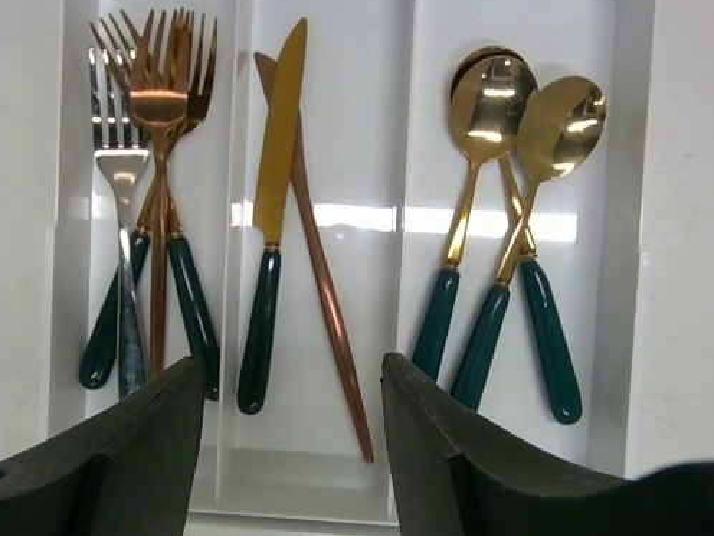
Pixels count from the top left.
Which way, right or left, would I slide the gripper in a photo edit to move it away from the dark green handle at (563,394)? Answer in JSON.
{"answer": "left"}
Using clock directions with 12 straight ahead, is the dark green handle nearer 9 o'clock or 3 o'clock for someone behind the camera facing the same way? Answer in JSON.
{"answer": "3 o'clock"}
